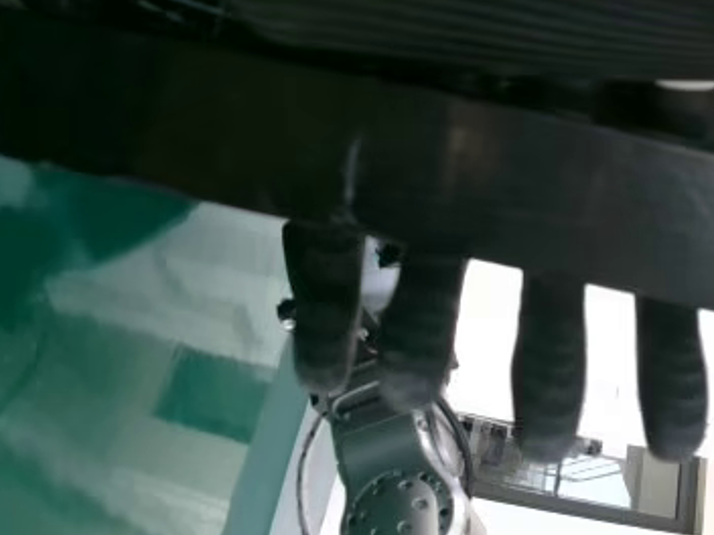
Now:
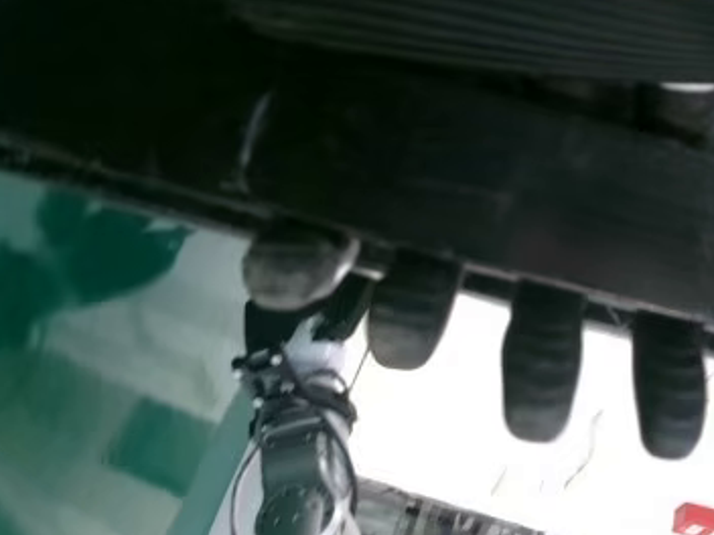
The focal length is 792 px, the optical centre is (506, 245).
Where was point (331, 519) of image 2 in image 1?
[452, 520]
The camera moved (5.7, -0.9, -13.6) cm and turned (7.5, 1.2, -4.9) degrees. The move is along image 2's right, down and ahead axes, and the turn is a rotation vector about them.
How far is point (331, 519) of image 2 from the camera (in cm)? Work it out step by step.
In image 1: (452, 520)
Lens distortion: too large to triangulate
Depth ≈ 41.4 cm
